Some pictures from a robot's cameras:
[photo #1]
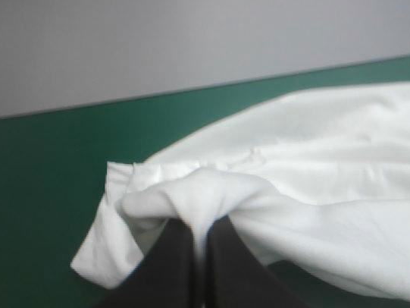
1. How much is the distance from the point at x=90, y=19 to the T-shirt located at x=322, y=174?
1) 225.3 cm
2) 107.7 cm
2) 107.7 cm
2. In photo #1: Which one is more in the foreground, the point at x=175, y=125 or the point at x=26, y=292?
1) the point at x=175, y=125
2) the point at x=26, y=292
2) the point at x=26, y=292
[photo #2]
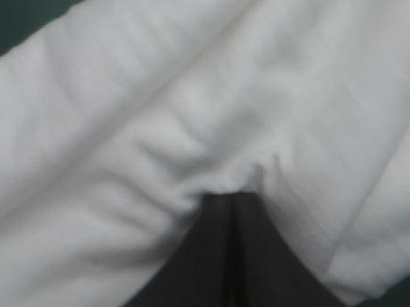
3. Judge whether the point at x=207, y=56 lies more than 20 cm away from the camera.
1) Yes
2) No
2) No
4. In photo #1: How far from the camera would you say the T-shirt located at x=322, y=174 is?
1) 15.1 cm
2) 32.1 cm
2) 32.1 cm
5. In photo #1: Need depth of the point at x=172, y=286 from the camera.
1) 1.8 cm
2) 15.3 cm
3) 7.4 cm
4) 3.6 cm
3) 7.4 cm
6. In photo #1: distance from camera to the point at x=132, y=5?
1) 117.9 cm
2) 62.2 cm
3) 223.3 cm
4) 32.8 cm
1) 117.9 cm
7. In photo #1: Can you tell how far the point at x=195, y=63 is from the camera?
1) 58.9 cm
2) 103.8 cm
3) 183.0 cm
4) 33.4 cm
2) 103.8 cm
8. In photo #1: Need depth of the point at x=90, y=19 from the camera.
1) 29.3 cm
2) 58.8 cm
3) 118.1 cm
3) 118.1 cm
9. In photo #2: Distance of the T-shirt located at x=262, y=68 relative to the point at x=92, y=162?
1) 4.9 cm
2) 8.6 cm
1) 4.9 cm
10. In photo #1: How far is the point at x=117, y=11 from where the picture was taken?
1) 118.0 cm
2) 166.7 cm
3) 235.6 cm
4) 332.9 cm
1) 118.0 cm
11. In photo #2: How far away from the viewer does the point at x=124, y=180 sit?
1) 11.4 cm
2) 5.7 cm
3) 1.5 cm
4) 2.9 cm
1) 11.4 cm
